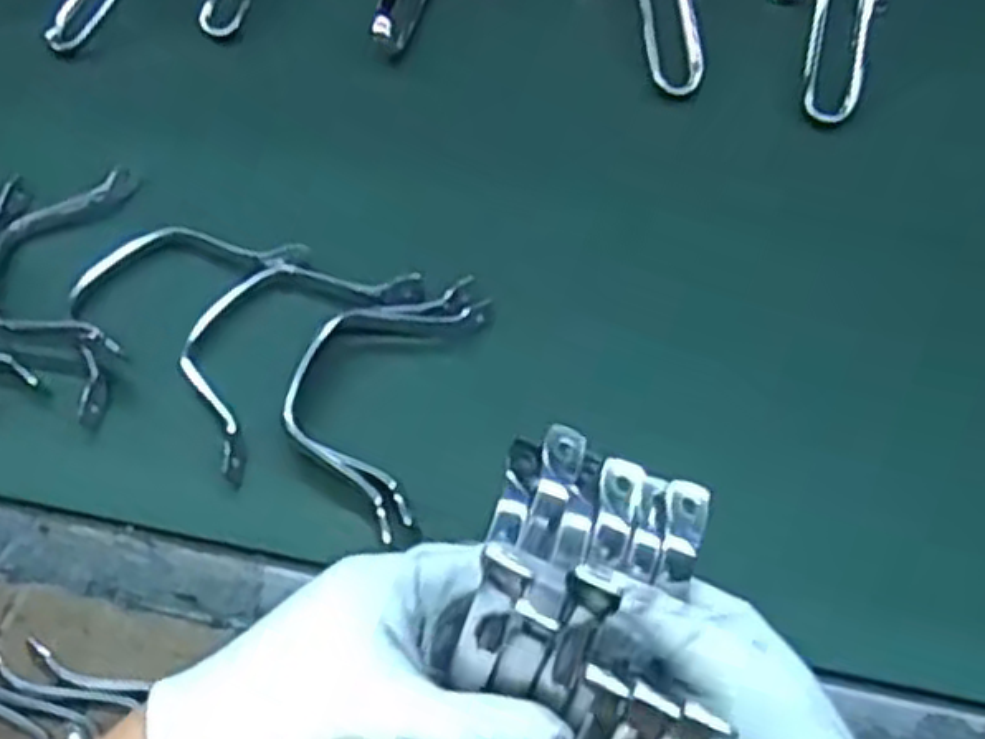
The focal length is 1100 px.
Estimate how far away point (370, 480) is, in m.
0.517
